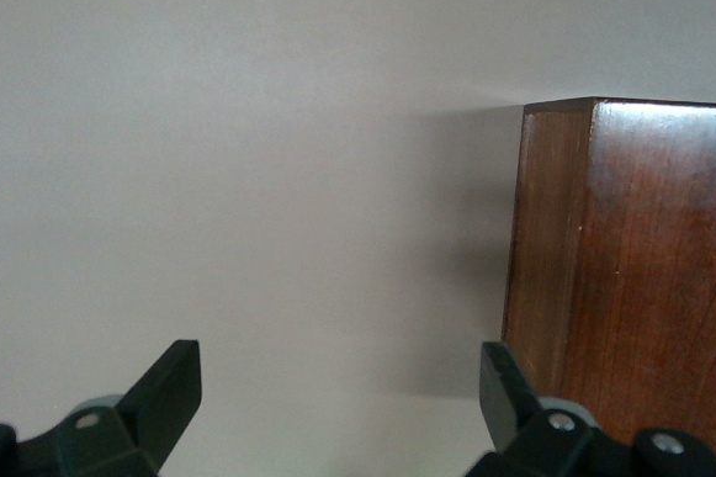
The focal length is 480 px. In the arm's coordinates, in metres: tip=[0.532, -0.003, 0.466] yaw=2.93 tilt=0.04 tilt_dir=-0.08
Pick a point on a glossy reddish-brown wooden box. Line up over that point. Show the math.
Glossy reddish-brown wooden box: pixel (632, 317)
Spot straight below the gripper: (377, 200)
Error right in the image ≈ 0.231 m
Error up in the image ≈ -0.082 m
Image right, in the arm's axes = (cos(yaw), sin(yaw)) = (cos(2.93), sin(2.93)) = (-0.978, 0.210)
Image up, in the arm's axes = (-sin(yaw), cos(yaw)) = (-0.210, -0.978)
Move = error right × image right + error up × image up = 0.231 × (-0.978, 0.210) + (-0.082) × (-0.210, -0.978) = (-0.209, 0.129) m
Goal = tip + move = (0.532, -0.003) + (-0.209, 0.129) = (0.323, 0.126) m
Distance to move = √((-0.209)² + 0.129²) = 0.246 m
Lined up before the move (within 0.02 m)? 0.246 ≥ 0.02, so no
